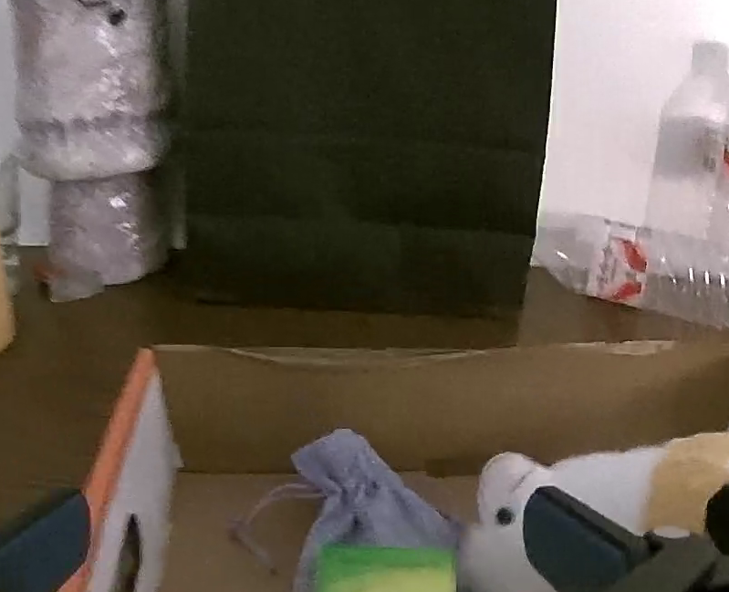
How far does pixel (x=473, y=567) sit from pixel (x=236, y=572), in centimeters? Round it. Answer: approximately 10 centimeters
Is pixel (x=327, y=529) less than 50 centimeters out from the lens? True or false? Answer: true
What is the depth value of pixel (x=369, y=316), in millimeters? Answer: approximately 506 millimeters
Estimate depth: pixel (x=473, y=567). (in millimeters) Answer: approximately 229 millimeters
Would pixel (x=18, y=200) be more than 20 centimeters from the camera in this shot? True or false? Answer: true
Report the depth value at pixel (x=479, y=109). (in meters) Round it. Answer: approximately 0.45 meters
